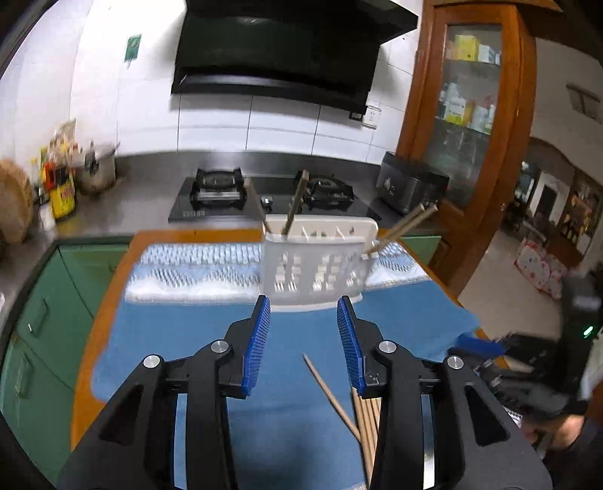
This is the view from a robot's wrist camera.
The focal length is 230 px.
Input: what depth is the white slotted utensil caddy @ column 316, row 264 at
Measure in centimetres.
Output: Roughly 34.1 cm
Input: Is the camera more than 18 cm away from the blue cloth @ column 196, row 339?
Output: Yes
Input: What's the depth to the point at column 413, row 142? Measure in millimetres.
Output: Roughly 1127 mm
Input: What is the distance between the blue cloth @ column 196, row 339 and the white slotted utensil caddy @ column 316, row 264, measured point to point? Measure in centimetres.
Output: Roughly 21.5 cm
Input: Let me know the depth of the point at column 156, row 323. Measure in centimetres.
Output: Roughly 30.0 cm
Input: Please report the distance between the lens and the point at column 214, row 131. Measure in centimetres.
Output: Roughly 91.1 cm
